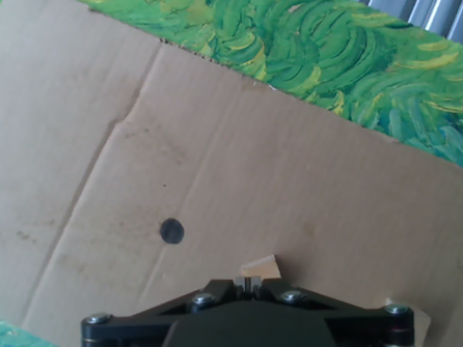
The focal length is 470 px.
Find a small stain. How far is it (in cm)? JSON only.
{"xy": [171, 231], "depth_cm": 41.5}
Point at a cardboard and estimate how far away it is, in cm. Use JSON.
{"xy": [113, 136], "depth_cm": 41.9}
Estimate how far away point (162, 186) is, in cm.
41.7
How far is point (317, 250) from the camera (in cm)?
41.5
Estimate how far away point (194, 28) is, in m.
0.430
